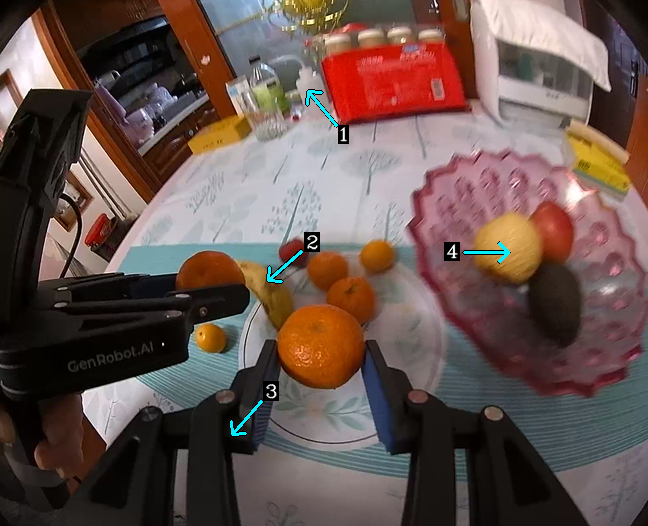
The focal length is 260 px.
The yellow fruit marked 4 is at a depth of 17.2 centimeters.
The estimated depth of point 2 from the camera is 26.3 centimeters.
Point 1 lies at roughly 51.6 centimeters from the camera.
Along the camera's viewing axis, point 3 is 6.1 centimeters out.
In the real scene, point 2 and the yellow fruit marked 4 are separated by 22.5 centimeters, point to point.
